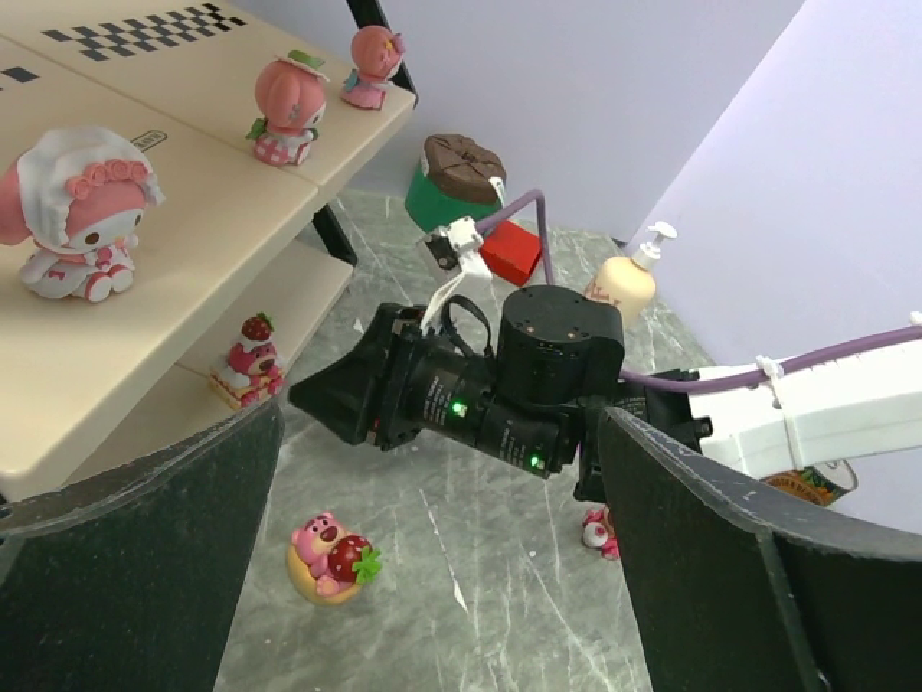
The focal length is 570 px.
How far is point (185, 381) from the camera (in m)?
0.45
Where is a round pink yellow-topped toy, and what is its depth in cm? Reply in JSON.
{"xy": [332, 561], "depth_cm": 38.0}
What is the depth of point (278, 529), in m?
0.42
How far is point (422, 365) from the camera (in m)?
0.38
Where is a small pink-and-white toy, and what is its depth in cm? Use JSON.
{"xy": [597, 525], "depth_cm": 52.7}
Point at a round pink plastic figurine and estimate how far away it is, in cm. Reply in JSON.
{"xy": [290, 85], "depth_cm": 30.4}
